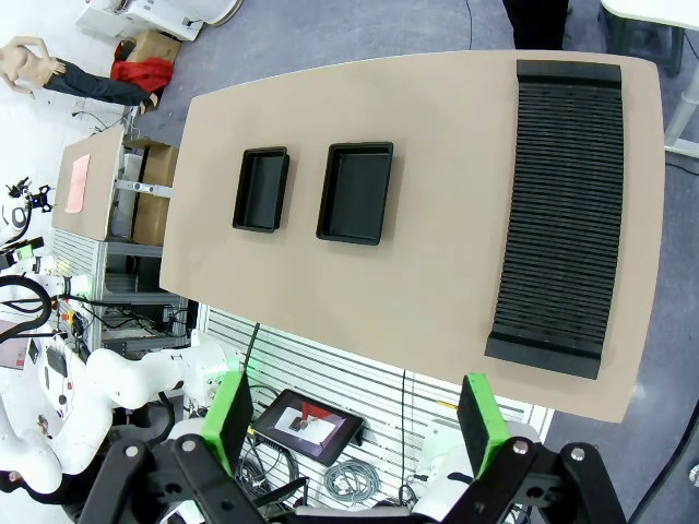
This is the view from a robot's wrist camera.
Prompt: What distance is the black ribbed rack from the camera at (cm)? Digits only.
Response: 52.6

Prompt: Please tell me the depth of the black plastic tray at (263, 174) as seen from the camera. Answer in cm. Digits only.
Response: 87.6

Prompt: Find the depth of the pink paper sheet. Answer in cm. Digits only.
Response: 195.0

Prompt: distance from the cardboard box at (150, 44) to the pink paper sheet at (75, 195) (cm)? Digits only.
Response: 144.4

